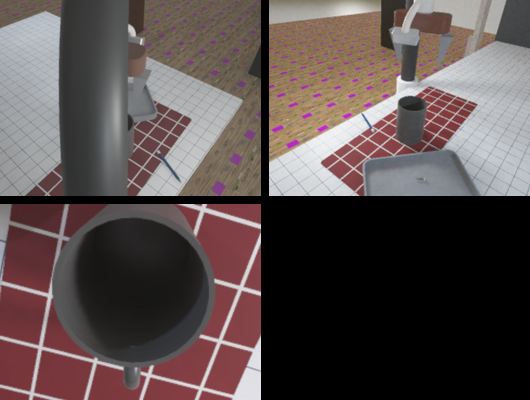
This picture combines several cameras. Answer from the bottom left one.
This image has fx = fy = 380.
- measured depth of the point at x=123, y=292 (inches): 11.8
- real distance the point at x=242, y=341 to the mug near x=134, y=284 (inches): 4.0
- front-most of the point at x=114, y=370, the point at x=184, y=243: point at x=184, y=243
- camera range to the point at x=242, y=341 (inches): 12.3
- the point at x=192, y=270 distance from viewpoint (inches): 10.2
- distance camera to the mug near x=134, y=284 (inches): 11.7
